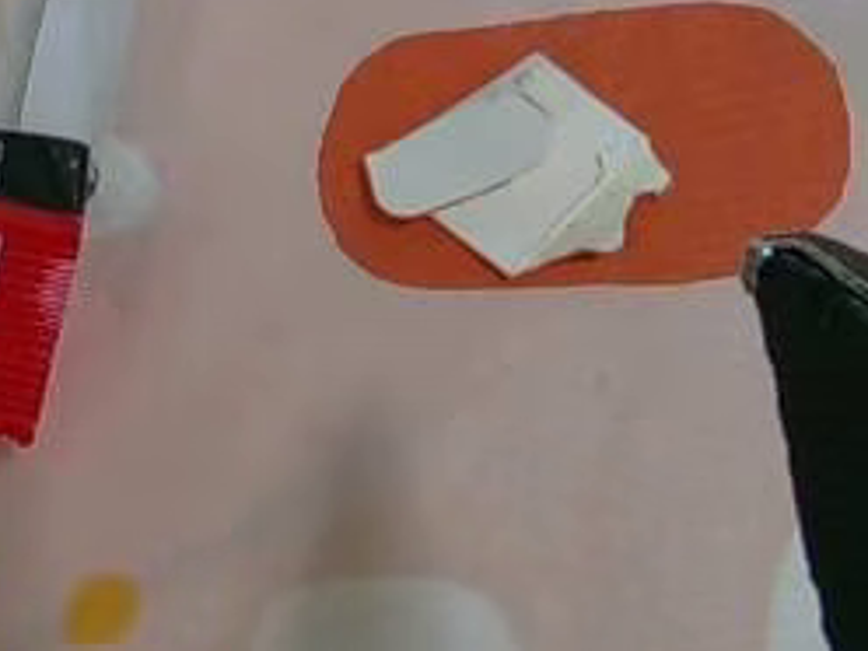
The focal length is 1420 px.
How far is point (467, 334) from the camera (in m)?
0.210
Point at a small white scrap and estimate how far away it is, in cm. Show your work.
Position in the image: (530, 166)
Endpoints: (468, 98), (564, 257)
Apparent size = sqrt((564 - 468)^2 + (257 - 98)^2) = 186 px
Real size ≈ 2.9 cm
Distance = focal length * real size / apparent size = 1420 * 2.9 / 186 = 22.1 cm
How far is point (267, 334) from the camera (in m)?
0.217
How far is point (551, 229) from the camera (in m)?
0.211
